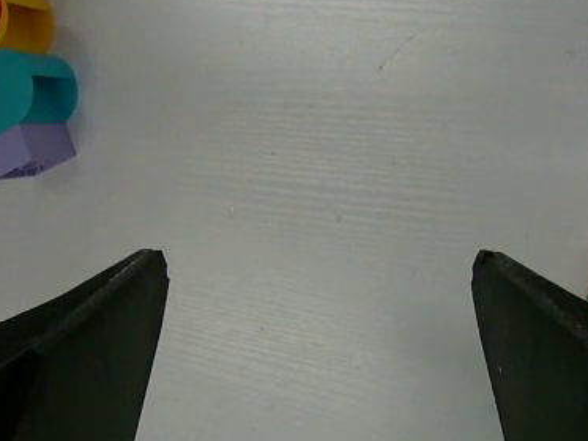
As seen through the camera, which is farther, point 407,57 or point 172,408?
point 172,408

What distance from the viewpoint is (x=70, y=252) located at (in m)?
0.338

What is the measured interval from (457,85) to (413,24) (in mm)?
32

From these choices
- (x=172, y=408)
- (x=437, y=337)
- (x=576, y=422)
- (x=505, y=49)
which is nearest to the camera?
(x=576, y=422)

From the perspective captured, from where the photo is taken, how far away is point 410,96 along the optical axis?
0.256 m

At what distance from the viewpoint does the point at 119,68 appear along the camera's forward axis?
309 millimetres

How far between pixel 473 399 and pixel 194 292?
139 mm

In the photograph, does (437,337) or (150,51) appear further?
(150,51)

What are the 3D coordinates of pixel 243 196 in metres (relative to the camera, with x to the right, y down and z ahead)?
(-0.023, -0.012, 0.293)

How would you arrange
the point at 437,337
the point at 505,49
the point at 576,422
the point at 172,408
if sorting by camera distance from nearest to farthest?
1. the point at 576,422
2. the point at 505,49
3. the point at 437,337
4. the point at 172,408

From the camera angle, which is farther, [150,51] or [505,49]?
[150,51]

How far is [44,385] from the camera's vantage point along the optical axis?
90 mm

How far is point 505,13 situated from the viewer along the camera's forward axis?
23.7 cm

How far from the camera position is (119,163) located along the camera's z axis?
0.317 meters

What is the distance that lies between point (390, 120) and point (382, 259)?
2.37 inches

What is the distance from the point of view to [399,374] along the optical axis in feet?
0.910

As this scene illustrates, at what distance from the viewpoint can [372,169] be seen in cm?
26.8

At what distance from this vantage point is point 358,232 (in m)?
0.274

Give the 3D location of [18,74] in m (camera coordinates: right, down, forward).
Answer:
(-0.131, -0.069, 0.294)

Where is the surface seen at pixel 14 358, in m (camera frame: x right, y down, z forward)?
(-0.037, 0.018, 0.085)

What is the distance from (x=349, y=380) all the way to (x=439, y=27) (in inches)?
6.31

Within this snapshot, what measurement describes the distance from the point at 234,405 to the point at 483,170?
16.6 cm

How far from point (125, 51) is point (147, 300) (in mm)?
201
